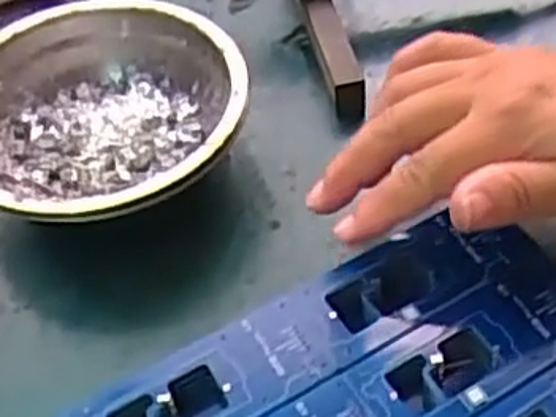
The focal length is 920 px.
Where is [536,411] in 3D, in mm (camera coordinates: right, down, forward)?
(91, 72, 318)

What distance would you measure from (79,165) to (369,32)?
0.167m

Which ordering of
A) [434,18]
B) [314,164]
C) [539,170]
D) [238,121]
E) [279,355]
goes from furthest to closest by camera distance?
[434,18]
[314,164]
[238,121]
[279,355]
[539,170]

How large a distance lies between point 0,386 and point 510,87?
0.229 m

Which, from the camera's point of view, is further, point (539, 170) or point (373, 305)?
point (373, 305)

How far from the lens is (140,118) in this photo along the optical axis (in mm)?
423

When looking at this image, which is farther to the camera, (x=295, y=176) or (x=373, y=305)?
(x=295, y=176)

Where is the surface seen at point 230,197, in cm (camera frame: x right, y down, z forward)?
(-2.1, -0.5, 42.1)

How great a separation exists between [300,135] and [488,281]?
0.127 meters

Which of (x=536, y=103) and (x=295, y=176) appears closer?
(x=536, y=103)

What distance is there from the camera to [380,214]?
13.14 inches

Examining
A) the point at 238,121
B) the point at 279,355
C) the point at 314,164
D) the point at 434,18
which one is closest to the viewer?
the point at 279,355

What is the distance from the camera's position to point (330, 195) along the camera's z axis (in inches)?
14.10

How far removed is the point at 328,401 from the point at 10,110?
0.209m

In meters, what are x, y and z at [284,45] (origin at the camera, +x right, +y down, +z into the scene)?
(0.003, -0.084, 0.471)

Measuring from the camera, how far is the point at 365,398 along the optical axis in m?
0.328

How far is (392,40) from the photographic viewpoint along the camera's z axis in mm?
485

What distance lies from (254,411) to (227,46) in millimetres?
164

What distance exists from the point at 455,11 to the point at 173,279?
0.210 m

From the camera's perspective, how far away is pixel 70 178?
1.355ft

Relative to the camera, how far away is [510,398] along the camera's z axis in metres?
0.320

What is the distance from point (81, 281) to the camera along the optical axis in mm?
404

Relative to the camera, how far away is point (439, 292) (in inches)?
13.85
